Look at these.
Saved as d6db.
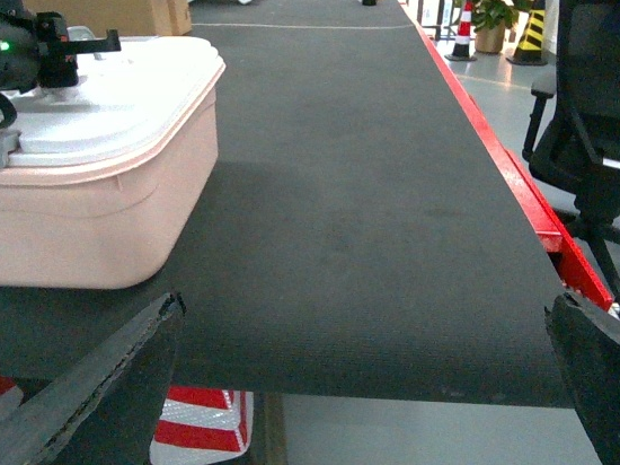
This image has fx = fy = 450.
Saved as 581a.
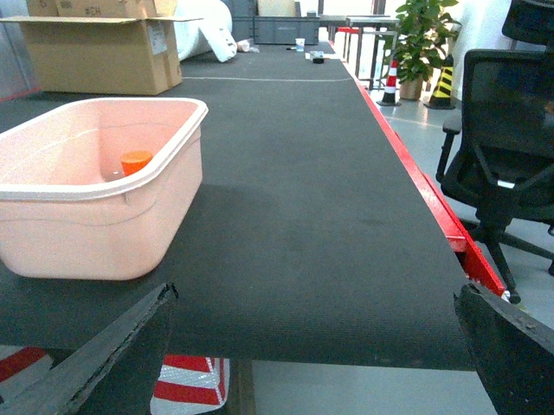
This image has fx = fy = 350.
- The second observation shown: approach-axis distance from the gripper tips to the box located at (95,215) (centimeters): 22.0
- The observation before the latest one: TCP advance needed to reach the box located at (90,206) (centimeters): 22.1
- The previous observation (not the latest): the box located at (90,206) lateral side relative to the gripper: left
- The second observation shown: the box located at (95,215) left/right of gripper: left
